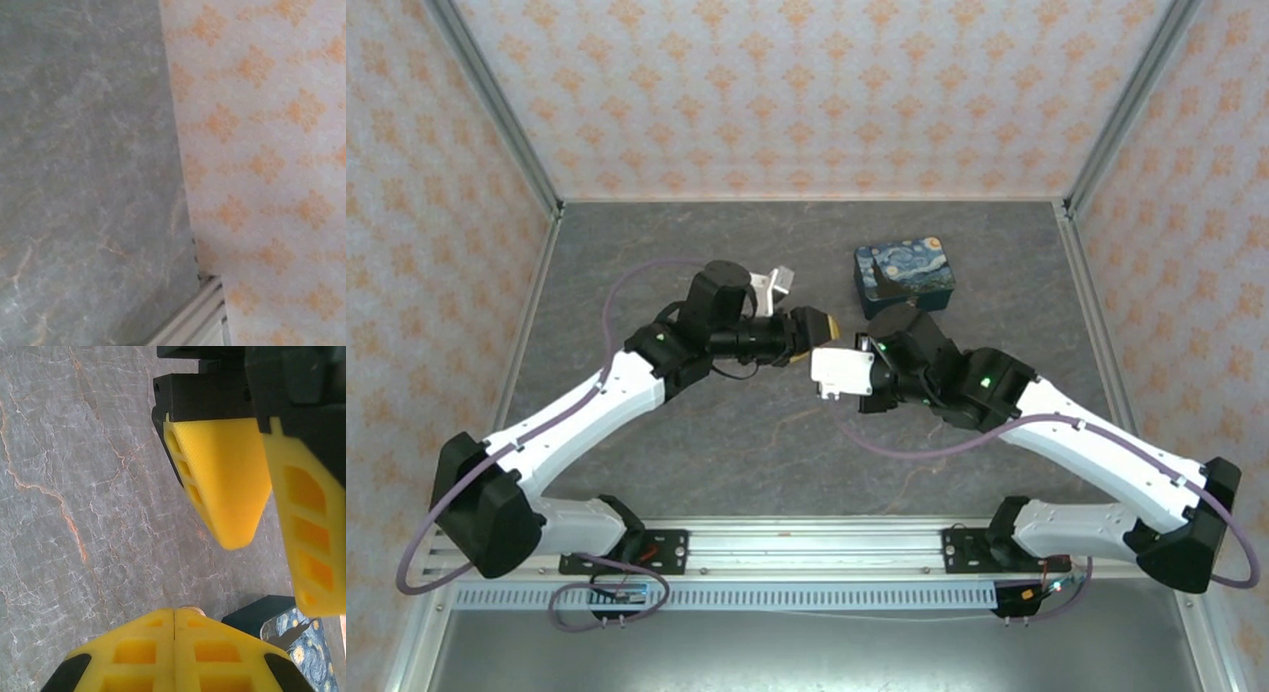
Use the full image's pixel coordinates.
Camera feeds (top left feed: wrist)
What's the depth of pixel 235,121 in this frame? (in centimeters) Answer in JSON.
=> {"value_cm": 70.0}
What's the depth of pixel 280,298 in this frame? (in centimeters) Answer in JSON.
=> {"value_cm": 71.1}
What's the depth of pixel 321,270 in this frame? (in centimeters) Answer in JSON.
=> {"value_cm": 67.7}
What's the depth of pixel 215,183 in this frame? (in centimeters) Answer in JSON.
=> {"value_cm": 72.8}
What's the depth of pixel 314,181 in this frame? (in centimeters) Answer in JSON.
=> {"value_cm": 66.3}
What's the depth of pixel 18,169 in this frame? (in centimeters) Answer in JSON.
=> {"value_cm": 38.2}
